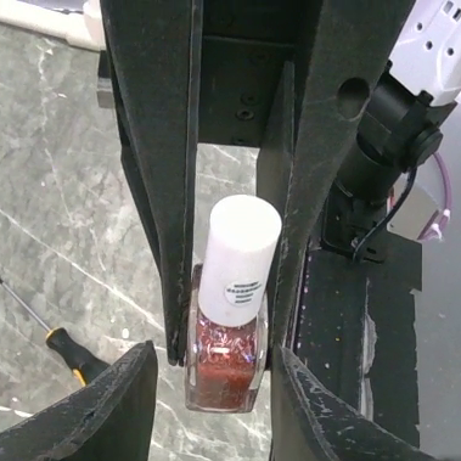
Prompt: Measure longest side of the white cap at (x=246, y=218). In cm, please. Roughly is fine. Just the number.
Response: 3

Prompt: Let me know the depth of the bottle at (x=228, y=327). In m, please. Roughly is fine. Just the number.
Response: 0.13

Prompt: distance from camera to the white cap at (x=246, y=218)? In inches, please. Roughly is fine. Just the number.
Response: 4

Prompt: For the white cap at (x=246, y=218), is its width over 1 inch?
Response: no

